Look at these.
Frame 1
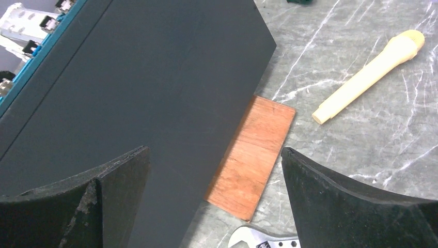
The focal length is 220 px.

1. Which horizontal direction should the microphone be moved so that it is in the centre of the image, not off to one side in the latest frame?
Left
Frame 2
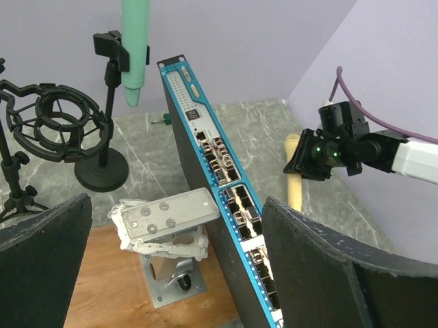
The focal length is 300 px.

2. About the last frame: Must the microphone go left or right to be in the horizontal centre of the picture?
Right
